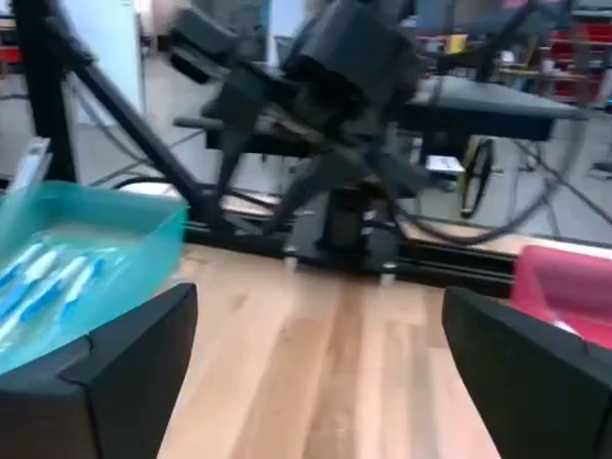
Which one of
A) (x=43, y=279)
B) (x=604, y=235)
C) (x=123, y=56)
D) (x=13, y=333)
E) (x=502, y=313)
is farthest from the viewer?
(x=123, y=56)

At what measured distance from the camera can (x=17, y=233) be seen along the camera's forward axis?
431mm

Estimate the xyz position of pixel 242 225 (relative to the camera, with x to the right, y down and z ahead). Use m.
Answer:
(-0.075, -0.005, 0.488)

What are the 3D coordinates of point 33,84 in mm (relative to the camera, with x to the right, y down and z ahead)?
(-308, -164, 448)

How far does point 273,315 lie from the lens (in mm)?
387

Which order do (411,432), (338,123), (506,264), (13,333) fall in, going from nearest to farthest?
1. (338,123)
2. (411,432)
3. (13,333)
4. (506,264)

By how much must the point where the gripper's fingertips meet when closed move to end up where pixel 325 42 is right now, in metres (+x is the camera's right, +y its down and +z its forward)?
(0.005, -0.114, 0.101)

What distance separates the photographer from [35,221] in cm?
45.2

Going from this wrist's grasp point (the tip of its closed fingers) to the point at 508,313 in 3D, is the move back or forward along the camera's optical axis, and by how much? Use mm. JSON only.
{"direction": "back", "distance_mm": 20}

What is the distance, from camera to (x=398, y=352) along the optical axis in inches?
14.14

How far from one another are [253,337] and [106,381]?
307 mm

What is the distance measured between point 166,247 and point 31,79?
10.06 inches

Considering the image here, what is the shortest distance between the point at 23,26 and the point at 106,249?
0.252 meters

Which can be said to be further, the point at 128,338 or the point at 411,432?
the point at 411,432

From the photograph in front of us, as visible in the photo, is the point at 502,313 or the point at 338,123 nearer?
the point at 502,313

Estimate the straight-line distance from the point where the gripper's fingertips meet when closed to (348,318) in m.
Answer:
0.296

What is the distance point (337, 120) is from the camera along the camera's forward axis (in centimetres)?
25.2

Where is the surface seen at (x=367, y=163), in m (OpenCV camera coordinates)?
(0.039, -0.042, 0.268)

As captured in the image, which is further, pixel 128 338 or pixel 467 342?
pixel 467 342

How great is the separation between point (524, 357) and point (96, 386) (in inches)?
2.90

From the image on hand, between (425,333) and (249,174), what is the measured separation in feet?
8.855

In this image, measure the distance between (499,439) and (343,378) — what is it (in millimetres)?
252

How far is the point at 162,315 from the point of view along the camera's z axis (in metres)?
0.082

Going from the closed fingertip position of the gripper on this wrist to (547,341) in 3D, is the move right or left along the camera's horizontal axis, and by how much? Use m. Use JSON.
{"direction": "right", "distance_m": 0.039}

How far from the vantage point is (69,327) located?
10.73 inches

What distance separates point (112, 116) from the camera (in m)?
0.449

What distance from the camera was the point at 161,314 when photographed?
8.3 cm
